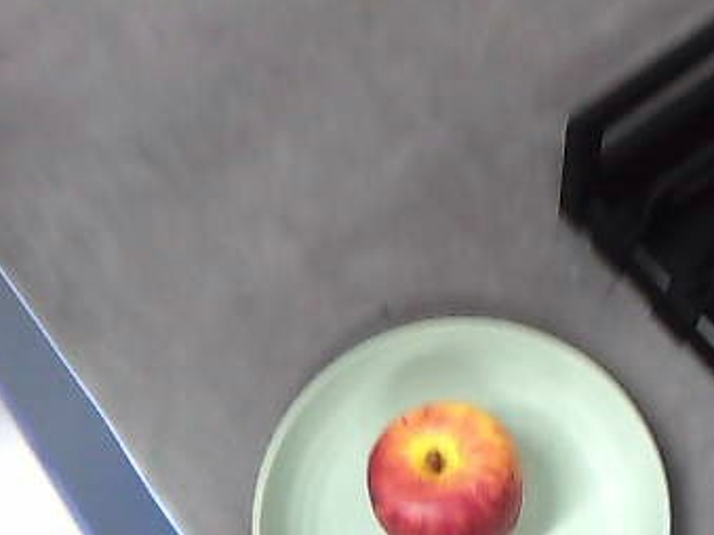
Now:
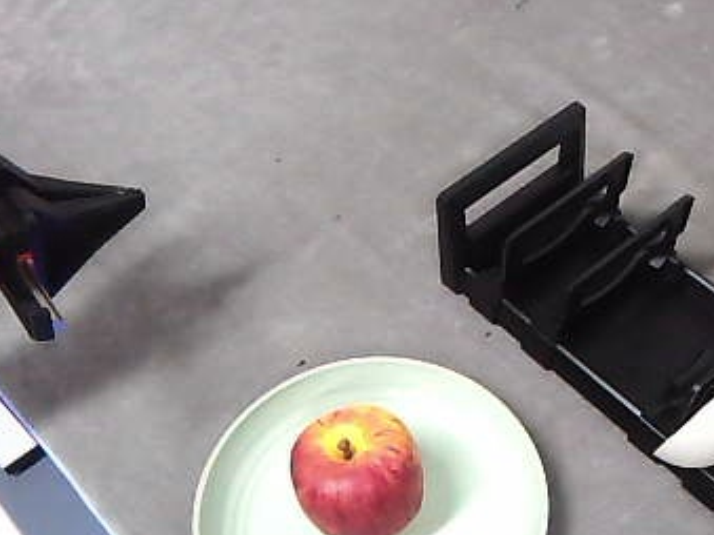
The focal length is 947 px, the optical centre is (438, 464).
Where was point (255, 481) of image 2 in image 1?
[325, 464]
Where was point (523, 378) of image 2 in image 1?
[651, 351]
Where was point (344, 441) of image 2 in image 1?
[434, 452]
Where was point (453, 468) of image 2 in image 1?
[559, 468]
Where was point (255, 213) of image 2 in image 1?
[337, 99]
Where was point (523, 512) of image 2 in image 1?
out of view
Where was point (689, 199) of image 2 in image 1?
out of view
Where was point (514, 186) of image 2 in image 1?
[664, 87]
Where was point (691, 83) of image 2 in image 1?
out of view
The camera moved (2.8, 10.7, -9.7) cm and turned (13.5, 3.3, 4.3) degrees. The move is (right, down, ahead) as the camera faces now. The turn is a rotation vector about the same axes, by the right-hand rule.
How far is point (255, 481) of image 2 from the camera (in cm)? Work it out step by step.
Match in image 1: (325, 464)
Lens distortion: small
With the camera's turn undone = (325, 464) rotated by (-13.5, -3.3, -4.3) degrees = (274, 703)
Parallax in y = 703 - 481 = 222 px
Pixels from centre = 703 - 464 = 239 px
Depth = (focal length * move down - pixels from centre * move ahead) / parallax = (947 * 10.7 - 239 * (-9.7)) / 222 = (10132.9 - (-2318.3)) / 222 = 12451.2 / 222 = 56.1 cm
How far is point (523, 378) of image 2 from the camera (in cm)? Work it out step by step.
Match in image 1: (651, 351)
Lens distortion: small
With the camera's turn undone = (651, 351) rotated by (-13.5, -3.3, -4.3) degrees = (593, 562)
Parallax in y = 562 - 378 = 184 px
Pixels from centre = 562 - 464 = 98 px
Depth = (focal length * move down - pixels from centre * move ahead) / parallax = (947 * 10.7 - 98 * (-9.7)) / 184 = (10132.9 - (-950.6)) / 184 = 11083.5 / 184 = 60.2 cm
